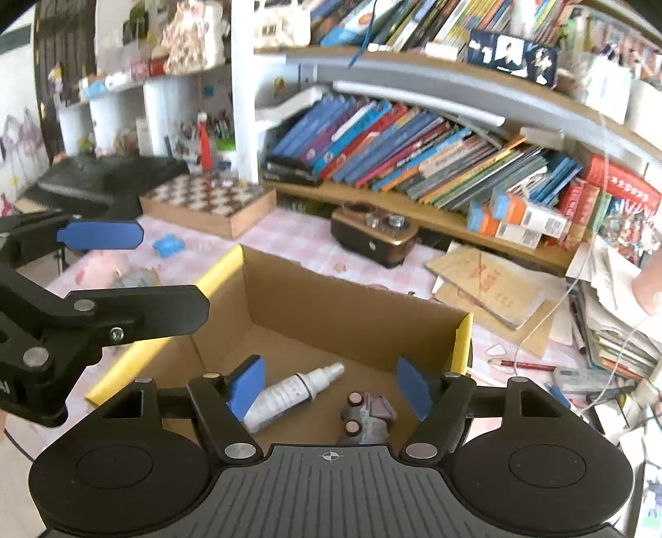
Q1. Estimate the distance between the camera and the spot at [221, 58]. Use a full sentence.
A1. The camera sees the spot at [221, 58] at a depth of 49.0 cm.

Q2. Tell me the distance from the camera to the spot at [261, 507]. Use a full sentence.
A2. The range from the camera to the spot at [261, 507] is 4.0 cm.

Q3. If I drew a straight line from the spot at [256, 97] to the spot at [356, 33], how long would it be? Use a full sentence.
A3. The direct distance between the spot at [256, 97] and the spot at [356, 33] works out to 23.9 cm.

Q4. Which is further off, the spot at [356, 33] or the spot at [256, 97]? Use a full sentence.
A4. In terms of distance to the camera, between the spot at [356, 33] and the spot at [256, 97] the larger belongs to the spot at [256, 97].

Q5. Quick check: how far is the spot at [372, 274] from the spot at [364, 408]? Use a full sentence.
A5. Taking depth into account, the spot at [372, 274] and the spot at [364, 408] are 25.2 cm apart.

Q6. what depth is the spot at [395, 64] at
Use a full sentence.
A6. Measured from the camera, the spot at [395, 64] is 41.1 cm away.

